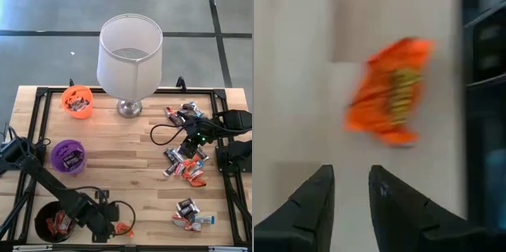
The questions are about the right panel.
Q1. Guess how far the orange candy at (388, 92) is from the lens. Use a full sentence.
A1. In this image, the depth of the orange candy at (388, 92) is roughly 17.6 cm.

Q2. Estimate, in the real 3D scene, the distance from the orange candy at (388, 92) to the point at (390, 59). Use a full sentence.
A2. The segment joining the orange candy at (388, 92) and the point at (390, 59) has a length of 2.2 cm.

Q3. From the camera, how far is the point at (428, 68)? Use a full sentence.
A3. The distance between the lens and the point at (428, 68) is 20.7 cm.

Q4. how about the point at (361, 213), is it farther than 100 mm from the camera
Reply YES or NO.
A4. YES

